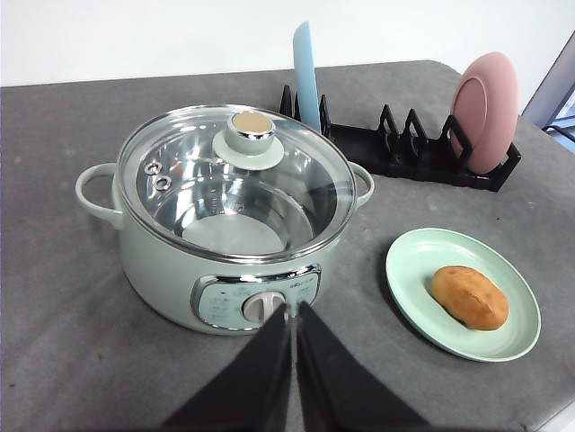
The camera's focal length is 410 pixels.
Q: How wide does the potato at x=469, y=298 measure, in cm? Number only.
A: 6.4
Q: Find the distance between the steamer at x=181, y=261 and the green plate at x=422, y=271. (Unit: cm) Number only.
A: 35.4
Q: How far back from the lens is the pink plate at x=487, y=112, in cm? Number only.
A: 64.2
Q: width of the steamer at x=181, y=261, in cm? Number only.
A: 27.2
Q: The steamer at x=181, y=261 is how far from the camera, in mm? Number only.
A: 343
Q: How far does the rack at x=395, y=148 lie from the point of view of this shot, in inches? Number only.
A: 27.1
